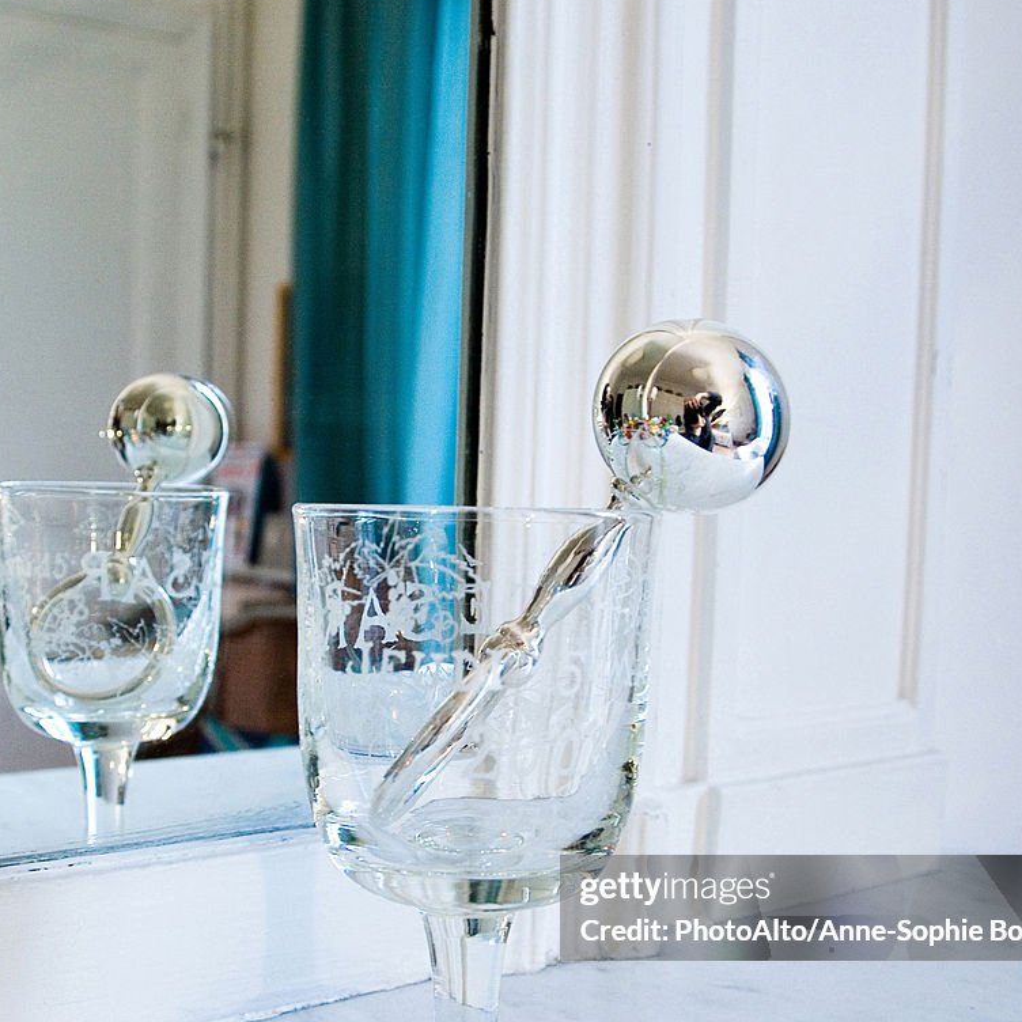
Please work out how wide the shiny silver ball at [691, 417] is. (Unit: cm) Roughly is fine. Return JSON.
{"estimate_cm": 4}

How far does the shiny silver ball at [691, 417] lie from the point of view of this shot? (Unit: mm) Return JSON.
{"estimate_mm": 488}

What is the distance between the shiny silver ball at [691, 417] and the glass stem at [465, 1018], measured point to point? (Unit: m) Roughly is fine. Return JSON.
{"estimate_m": 0.15}

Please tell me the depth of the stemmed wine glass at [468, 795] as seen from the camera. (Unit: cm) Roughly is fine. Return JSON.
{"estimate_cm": 50}

